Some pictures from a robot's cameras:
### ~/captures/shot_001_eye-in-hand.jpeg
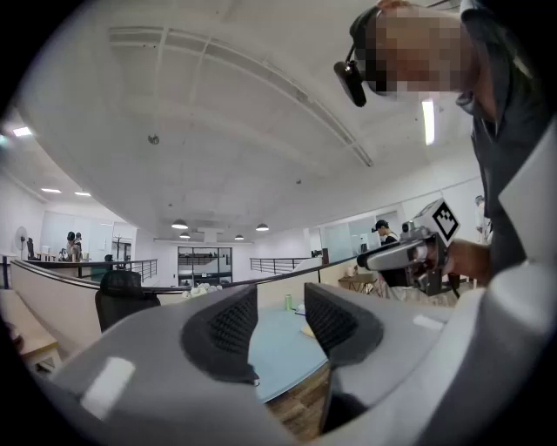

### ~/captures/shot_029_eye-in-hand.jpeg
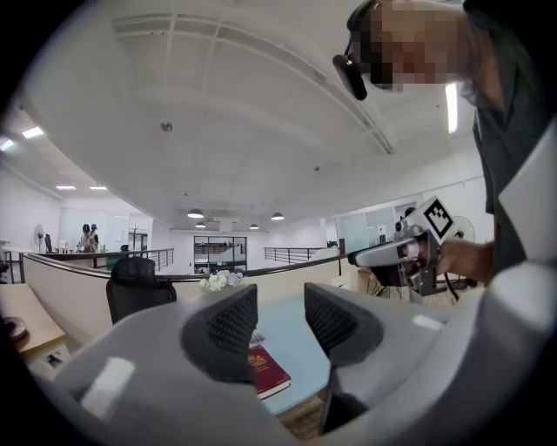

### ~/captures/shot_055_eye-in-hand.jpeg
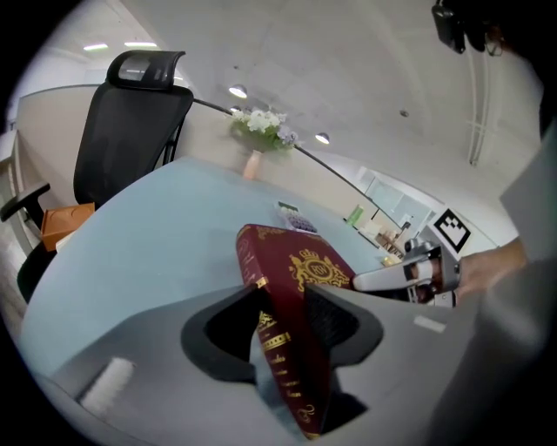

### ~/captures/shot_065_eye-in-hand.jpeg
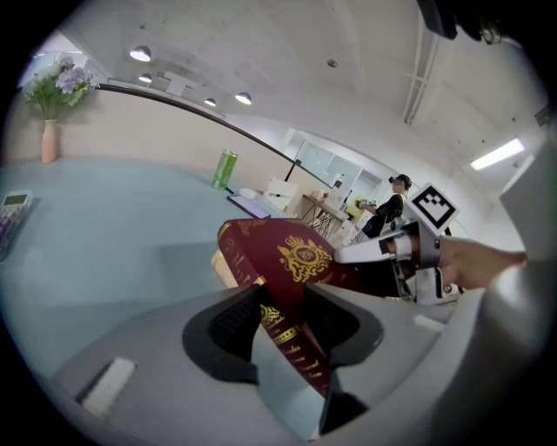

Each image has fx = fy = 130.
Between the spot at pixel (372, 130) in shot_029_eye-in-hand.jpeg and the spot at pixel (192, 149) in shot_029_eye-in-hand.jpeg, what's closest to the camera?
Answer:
the spot at pixel (372, 130) in shot_029_eye-in-hand.jpeg
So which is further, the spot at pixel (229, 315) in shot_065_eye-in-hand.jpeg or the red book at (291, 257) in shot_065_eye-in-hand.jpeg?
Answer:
the red book at (291, 257) in shot_065_eye-in-hand.jpeg
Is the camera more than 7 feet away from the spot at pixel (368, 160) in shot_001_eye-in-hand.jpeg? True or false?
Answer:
true
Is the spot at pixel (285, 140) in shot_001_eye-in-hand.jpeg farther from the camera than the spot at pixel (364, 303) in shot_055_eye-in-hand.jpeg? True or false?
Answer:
true
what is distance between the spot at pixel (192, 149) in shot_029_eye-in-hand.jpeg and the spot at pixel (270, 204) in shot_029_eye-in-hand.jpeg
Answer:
13.4 feet
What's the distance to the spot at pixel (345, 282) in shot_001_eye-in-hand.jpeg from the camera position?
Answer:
6.3 feet
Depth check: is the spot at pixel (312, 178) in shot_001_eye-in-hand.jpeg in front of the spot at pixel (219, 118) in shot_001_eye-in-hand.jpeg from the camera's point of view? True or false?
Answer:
false
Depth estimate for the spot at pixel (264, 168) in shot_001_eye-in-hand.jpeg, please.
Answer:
11.2 feet
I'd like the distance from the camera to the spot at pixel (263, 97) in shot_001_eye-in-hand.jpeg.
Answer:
5.5 feet
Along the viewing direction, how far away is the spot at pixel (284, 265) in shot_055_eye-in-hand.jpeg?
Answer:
0.4 feet
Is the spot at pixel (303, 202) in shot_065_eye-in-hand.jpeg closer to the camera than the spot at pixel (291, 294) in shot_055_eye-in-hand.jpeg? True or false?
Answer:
false
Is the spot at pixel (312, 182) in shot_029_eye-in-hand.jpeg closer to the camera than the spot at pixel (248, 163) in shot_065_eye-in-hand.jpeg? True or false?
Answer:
false
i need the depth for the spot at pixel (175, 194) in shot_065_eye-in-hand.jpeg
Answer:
1.0 feet
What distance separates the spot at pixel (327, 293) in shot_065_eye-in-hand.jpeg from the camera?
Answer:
0.3 feet
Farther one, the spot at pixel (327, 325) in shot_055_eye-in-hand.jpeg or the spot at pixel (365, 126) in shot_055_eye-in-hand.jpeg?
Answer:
the spot at pixel (365, 126) in shot_055_eye-in-hand.jpeg
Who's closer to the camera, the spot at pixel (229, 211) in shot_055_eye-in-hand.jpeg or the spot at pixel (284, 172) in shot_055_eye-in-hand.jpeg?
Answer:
the spot at pixel (229, 211) in shot_055_eye-in-hand.jpeg
